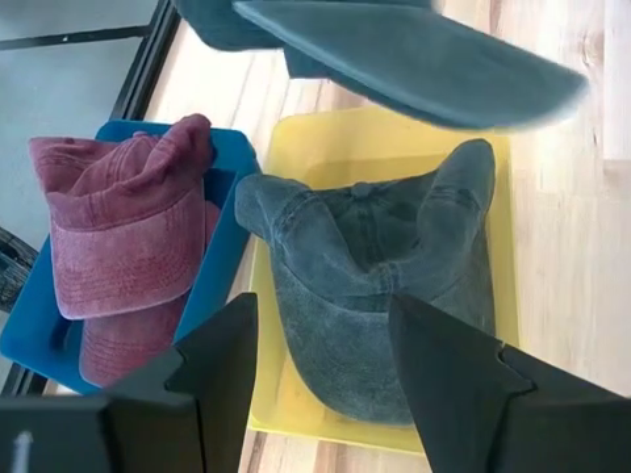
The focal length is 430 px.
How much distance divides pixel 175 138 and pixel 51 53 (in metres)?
2.55

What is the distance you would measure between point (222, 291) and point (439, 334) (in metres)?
0.32

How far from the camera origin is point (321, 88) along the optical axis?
45.7cm

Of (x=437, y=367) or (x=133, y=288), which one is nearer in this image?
(x=437, y=367)

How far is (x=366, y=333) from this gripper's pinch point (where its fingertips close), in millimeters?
169

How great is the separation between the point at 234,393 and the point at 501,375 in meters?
0.05

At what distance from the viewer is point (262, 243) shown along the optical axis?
15.90 inches

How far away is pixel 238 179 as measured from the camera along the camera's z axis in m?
0.37

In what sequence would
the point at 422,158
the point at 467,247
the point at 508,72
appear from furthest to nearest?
1. the point at 422,158
2. the point at 467,247
3. the point at 508,72

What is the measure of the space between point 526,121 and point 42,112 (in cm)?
254.0

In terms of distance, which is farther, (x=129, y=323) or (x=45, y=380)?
(x=45, y=380)

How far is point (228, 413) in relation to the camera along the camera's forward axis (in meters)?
0.07

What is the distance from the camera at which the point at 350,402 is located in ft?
0.96

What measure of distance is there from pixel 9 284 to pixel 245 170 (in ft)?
4.08

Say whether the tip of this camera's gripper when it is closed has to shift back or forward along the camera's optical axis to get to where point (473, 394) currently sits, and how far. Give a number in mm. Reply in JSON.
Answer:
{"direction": "back", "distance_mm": 41}

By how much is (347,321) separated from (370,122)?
226 millimetres

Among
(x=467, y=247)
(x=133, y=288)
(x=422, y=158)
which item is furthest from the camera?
(x=422, y=158)

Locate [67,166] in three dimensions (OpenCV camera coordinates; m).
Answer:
(-0.230, -0.065, 0.379)

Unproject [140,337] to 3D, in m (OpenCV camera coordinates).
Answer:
(-0.147, 0.084, 0.345)

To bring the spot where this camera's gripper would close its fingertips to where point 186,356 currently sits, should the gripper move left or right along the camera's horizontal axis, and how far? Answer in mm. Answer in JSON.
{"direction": "left", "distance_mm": 25}

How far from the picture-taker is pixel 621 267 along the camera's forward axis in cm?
32.2

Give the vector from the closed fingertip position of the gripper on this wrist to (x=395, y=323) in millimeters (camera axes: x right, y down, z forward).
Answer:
(16, 1, -7)

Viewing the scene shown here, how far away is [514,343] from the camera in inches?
12.70

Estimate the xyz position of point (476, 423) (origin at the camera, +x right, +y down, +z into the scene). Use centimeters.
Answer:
(2.5, 2.9, 6.8)

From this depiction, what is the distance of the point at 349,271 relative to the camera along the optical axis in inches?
10.26

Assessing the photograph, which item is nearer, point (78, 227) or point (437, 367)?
point (437, 367)

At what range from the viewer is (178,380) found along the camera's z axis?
0.205 ft
